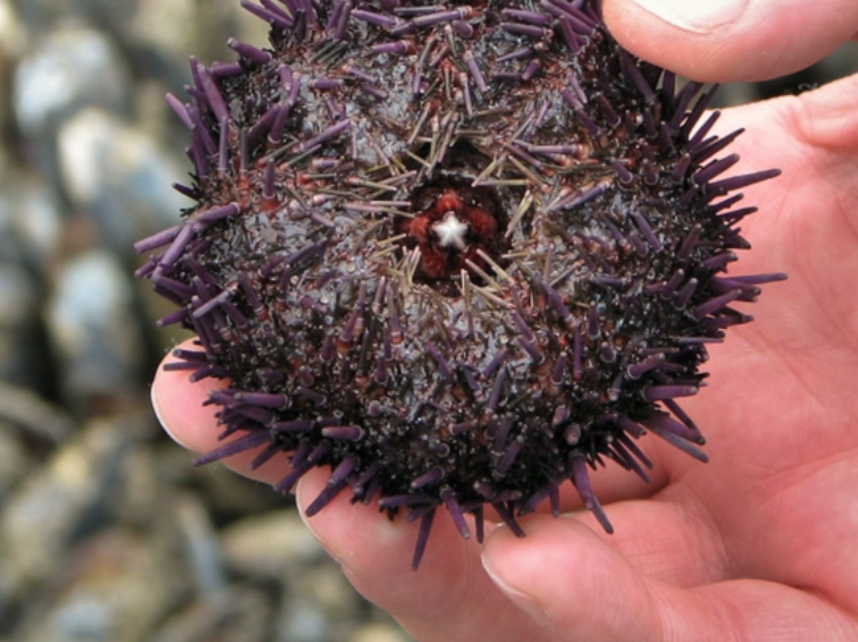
- I want to know how far the sea urchin at (448, 242) is from the spot at (485, 414). Use millimetres. Leave out the unit.
= 22
- What's the depth to the sea urchin at (448, 242)? Use millimetres. Leave out the unit.
= 212
- depth of the spot at (852, 457)
Use millimetres. Leave out the unit.
= 254
- What's the distance from my viewpoint to the spot at (436, 390)? Use millimetres. Leave out the unit.
= 205
- What is the depth value of the spot at (600, 66)? Use millimetres. Leave out the unit.
= 216
- Tell me the distance from the viewpoint to the spot at (485, 414). Use millimetres. Leave out the unit.
= 204
- Can you measure the spot at (436, 390) to the spot at (600, 66)? Use millimetres. Leave out the unit.
= 45
